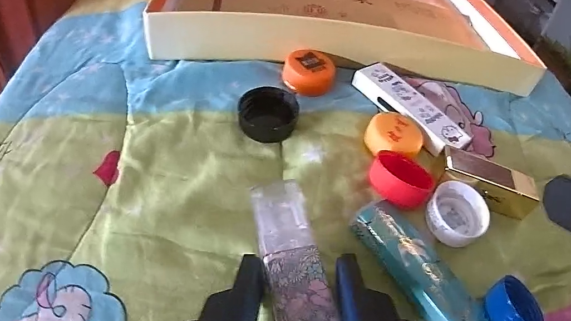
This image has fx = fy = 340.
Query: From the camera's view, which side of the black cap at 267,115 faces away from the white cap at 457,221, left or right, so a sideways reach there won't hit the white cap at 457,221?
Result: Left
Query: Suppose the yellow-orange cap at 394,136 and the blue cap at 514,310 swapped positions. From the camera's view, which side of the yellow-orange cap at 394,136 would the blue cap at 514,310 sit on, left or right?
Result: Left
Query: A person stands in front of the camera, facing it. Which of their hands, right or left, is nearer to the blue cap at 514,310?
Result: Left
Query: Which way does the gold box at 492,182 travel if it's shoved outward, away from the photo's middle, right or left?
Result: Right
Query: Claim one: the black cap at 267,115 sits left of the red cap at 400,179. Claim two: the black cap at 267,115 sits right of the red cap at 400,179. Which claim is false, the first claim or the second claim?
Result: The second claim
